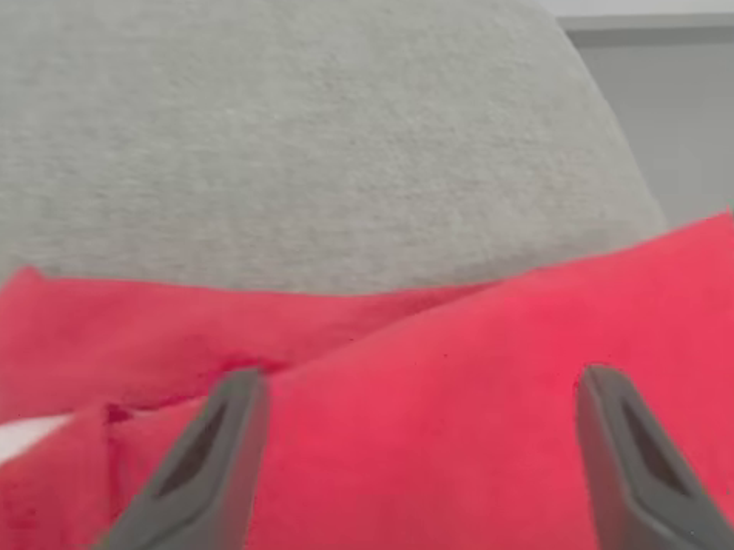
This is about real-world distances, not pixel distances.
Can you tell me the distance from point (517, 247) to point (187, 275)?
0.11 m

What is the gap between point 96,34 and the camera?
0.27 meters

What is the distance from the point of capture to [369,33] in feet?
0.99

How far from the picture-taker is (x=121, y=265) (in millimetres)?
230

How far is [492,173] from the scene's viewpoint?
0.917 feet

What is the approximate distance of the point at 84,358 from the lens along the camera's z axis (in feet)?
0.61

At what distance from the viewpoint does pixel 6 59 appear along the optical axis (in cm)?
26.0

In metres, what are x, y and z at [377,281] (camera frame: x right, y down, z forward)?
(0.004, 0.002, 0.244)

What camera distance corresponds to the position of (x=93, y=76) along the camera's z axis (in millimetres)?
264

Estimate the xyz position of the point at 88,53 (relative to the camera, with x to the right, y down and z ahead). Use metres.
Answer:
(-0.097, -0.078, 0.268)

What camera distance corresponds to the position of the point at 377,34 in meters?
0.30

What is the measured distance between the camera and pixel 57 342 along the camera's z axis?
7.46 inches

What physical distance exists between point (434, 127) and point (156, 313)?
13.5cm

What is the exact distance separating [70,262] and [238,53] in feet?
0.34

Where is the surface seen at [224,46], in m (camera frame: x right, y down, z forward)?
(-0.053, -0.085, 0.283)
